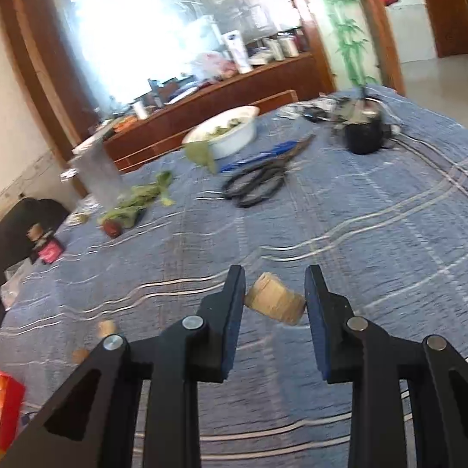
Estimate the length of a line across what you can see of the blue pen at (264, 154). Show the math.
True size: about 13.1 cm
Opposite edges: (220, 172), (296, 142)
Apparent size = sqrt((296 - 220)^2 + (172 - 142)^2) = 82 px
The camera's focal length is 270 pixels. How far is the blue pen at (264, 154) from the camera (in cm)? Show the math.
Distance from the camera = focal length * true size / apparent size = 270 * 13.1 / 82 = 43.1 cm
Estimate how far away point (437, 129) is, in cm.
27.7
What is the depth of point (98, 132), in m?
1.015
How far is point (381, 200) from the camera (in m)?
0.249
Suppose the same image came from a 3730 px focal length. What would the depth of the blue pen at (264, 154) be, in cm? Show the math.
Distance from the camera = focal length * true size / apparent size = 3730 * 13.1 / 82 = 595.9 cm
